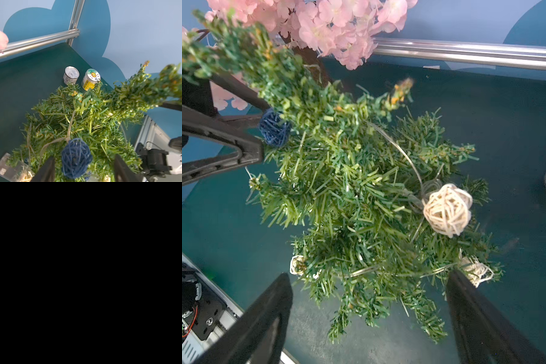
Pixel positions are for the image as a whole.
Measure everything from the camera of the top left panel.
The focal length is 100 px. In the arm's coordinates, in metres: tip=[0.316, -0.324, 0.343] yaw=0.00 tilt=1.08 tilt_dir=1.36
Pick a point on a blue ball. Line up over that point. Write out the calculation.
Blue ball: pixel (76, 157)
Going straight down, the gripper lands at: (84, 155)
Error right in the picture ≈ -0.009 m
Error up in the picture ≈ -0.002 m
Picture right, in the arm's axes = (cos(yaw), sin(yaw)) = (cos(0.00), sin(0.00)) = (1.000, 0.000)
Picture up, in the arm's axes = (-sin(yaw), cos(yaw)) = (0.000, 1.000)
Move = error right · picture right + error up · picture up = -0.009 · (1.000, 0.000) + (-0.002) · (0.000, 1.000) = (-0.009, -0.002) m
Goal = tip + move = (0.316, -0.324) + (-0.009, -0.002) = (0.307, -0.326) m
Distance to move = √((-0.009)² + (-0.002)²) = 0.009 m
Lined up to begin with (within 0.02 m)? 0.009 < 0.02, so yes
